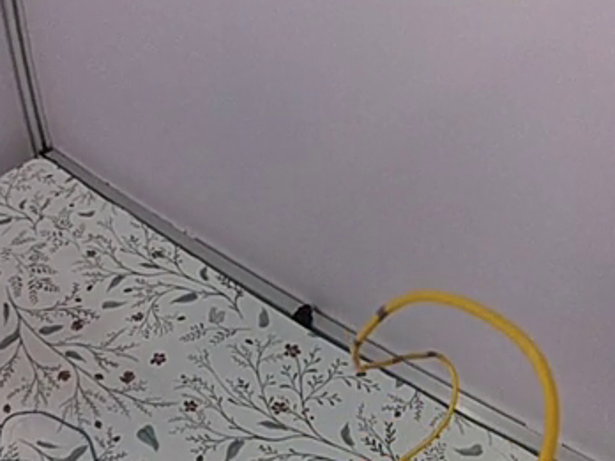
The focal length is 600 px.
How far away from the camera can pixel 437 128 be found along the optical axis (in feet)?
1.535

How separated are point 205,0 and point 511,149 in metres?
0.338

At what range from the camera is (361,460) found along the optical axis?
53.7 centimetres

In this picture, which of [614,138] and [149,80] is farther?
[149,80]

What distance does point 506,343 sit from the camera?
535 millimetres

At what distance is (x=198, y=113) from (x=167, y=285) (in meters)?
0.210

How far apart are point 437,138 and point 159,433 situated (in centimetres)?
38.0

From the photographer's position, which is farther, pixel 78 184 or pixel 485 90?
pixel 78 184

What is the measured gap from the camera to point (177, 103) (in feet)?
2.257

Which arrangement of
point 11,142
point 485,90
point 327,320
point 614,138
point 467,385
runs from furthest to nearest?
1. point 11,142
2. point 327,320
3. point 467,385
4. point 485,90
5. point 614,138

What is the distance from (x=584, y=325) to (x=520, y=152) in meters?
0.161

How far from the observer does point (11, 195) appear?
87.6cm

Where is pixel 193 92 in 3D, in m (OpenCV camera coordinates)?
(-0.129, -0.153, 0.658)

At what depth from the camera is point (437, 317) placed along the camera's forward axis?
0.577 metres

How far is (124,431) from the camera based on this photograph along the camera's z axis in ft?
1.834

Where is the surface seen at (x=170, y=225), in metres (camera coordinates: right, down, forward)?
(-0.190, -0.007, 0.824)

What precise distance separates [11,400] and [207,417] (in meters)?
0.221

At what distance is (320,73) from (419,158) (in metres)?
0.117

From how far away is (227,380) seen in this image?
2.011 feet

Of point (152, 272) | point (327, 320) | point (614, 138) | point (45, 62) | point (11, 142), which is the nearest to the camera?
point (614, 138)

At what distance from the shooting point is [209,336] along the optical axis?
66.0 centimetres

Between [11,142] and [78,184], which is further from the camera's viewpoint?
[11,142]

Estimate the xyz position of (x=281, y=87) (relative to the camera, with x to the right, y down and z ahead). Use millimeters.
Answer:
(-26, -135, 562)
